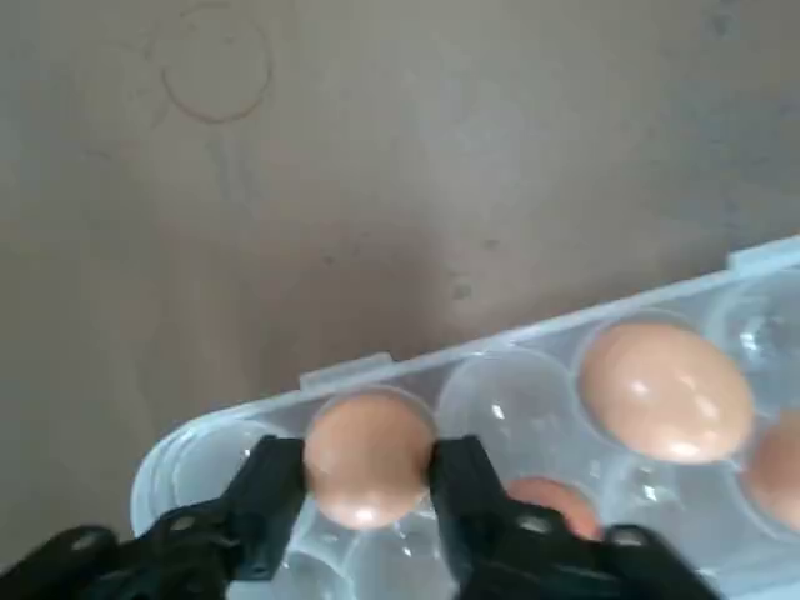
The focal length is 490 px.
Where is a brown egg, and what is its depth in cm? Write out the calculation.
Position in the image: (665, 393)
Edges: (638, 452), (697, 335)
Apparent size = sqrt((697 - 638)^2 + (452 - 335)^2) = 131 px
Physical size ≈ 4.0 cm
Depth = focal length * physical size / apparent size = 490 * 4.0 / 131 = 15.0 cm
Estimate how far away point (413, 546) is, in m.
0.18
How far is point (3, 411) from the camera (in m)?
0.20
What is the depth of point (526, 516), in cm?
9.6
